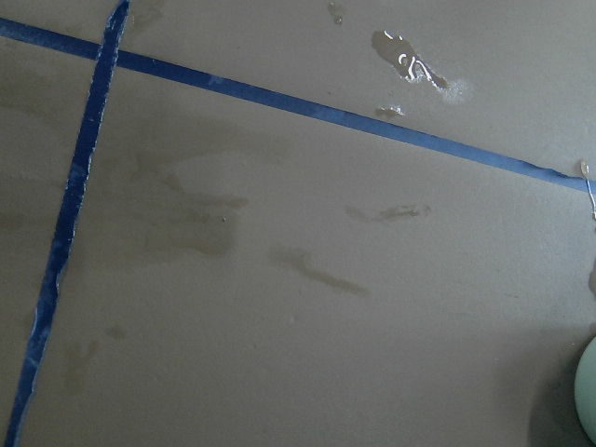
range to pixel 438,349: 29 centimeters
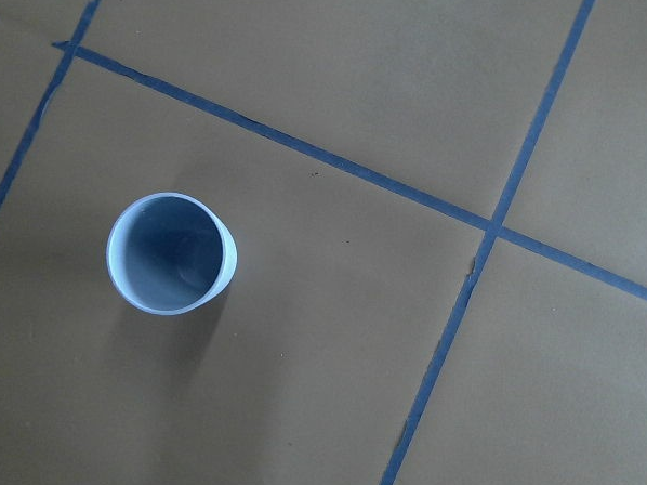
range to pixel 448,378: 42 centimeters
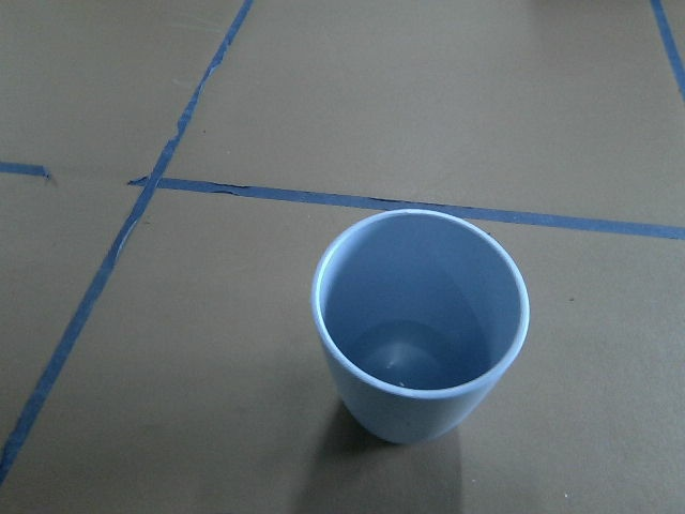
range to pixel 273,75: 43 centimeters
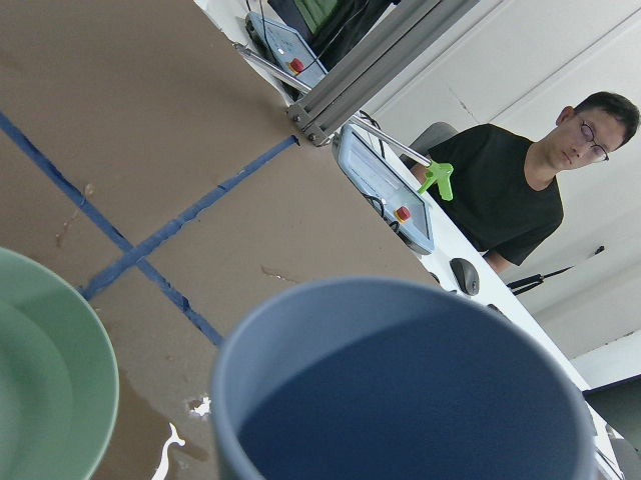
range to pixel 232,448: 9 centimeters
